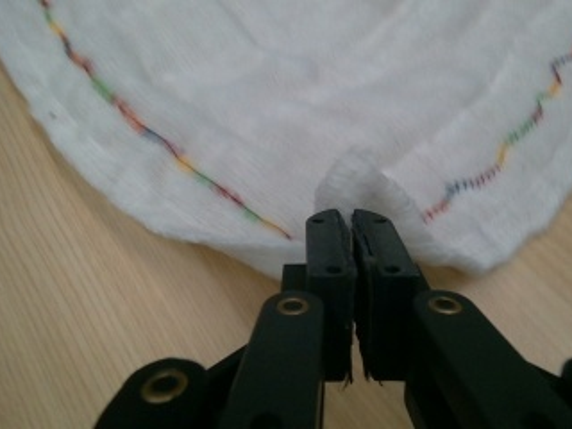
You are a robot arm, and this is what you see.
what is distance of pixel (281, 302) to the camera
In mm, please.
69 mm.
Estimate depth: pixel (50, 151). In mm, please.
163 mm.
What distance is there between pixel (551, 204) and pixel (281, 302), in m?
0.13 m.
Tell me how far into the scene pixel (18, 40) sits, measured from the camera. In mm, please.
192 mm.
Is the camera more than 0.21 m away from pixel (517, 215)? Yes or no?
No.
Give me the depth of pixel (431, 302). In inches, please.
3 in.
